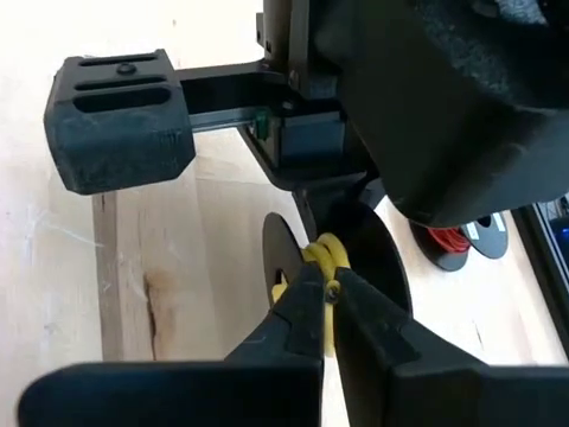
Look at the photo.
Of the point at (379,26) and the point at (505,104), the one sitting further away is the point at (379,26).
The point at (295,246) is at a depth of 134 millimeters.
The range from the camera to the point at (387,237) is 137 millimeters.
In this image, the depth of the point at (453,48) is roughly 62 millimeters.
